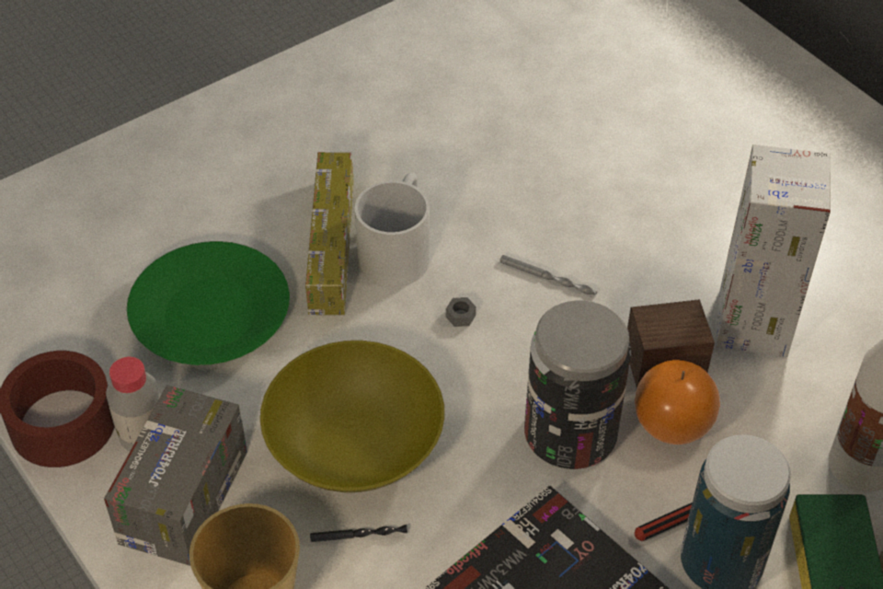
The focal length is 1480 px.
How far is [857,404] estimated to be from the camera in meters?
1.246

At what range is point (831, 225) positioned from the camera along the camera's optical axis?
1.523 m

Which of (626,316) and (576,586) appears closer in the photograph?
(576,586)

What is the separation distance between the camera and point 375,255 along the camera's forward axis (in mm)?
1436

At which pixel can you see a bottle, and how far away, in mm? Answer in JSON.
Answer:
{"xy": [131, 398], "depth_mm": 1283}

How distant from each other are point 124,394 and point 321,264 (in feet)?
0.801

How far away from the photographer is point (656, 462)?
1332 mm

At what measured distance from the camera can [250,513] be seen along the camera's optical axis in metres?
1.201

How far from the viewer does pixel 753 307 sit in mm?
1365

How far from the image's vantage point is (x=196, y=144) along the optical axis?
159.7 centimetres

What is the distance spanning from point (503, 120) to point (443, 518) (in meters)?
0.515

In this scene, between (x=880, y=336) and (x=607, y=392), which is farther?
(x=880, y=336)

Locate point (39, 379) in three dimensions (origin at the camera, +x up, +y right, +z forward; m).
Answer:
(-0.078, -0.370, 1.357)

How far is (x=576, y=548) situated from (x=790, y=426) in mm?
253

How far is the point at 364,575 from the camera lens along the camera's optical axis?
1.256 metres

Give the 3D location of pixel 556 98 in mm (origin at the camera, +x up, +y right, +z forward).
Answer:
(218, 129, 1647)

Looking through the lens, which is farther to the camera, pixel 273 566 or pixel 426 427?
pixel 426 427

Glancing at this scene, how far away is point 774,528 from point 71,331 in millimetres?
690
